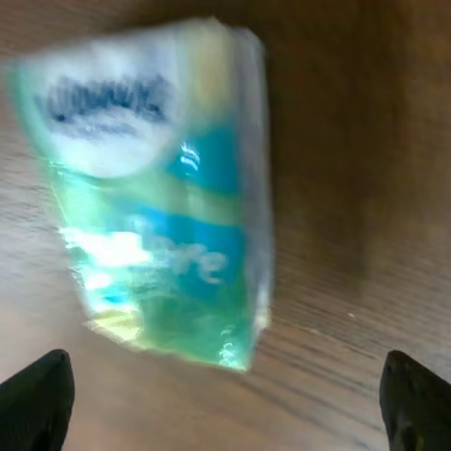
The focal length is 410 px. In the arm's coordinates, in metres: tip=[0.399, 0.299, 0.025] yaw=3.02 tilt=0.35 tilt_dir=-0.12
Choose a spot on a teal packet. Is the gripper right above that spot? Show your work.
Teal packet: at (140, 105)
Where the gripper would land: (222, 370)
Gap right in the picture ≈ -0.013 m
Gap up in the picture ≈ 0.061 m
Picture right, in the arm's axes = (cos(yaw), sin(yaw)) = (cos(3.02), sin(3.02)) = (-0.993, 0.121)
Picture up, in the arm's axes = (-sin(yaw), cos(yaw)) = (-0.121, -0.993)
Move = gap right * picture right + gap up * picture up = -0.013 * (-0.993, 0.121) + 0.061 * (-0.121, -0.993) = (0.006, -0.062) m
Goal = tip + move = (0.399, 0.299) + (0.006, -0.062) = (0.405, 0.237) m
Length of the move = sqrt(0.006^2 + (-0.062)^2) = 0.062 m
Lined up (within 0.02 m)? 0.062 >= 0.02, so no
